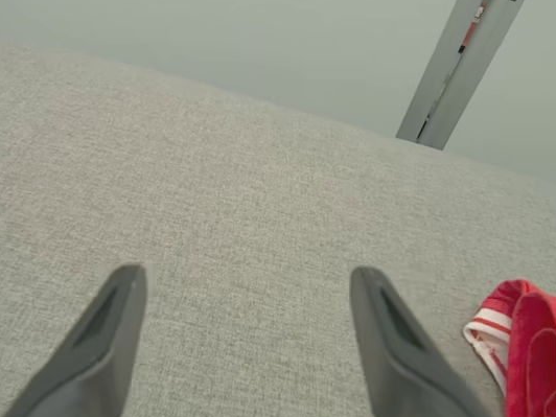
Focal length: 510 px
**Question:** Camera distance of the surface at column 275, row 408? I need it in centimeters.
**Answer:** That's 19.0 cm.

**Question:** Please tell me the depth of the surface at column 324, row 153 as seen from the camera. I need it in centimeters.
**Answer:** Approximately 37.6 cm.

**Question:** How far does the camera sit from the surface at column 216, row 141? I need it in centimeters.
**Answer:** 34.6 cm.

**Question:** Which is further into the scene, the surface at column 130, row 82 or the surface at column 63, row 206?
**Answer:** The surface at column 130, row 82 is further.

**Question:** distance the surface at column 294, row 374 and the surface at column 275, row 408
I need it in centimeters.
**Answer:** Just about 1.8 cm.

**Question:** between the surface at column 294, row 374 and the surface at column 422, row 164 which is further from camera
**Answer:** The surface at column 422, row 164, I'd say.

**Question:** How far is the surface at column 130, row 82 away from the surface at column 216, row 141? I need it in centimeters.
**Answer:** Roughly 11.4 cm in a straight line.

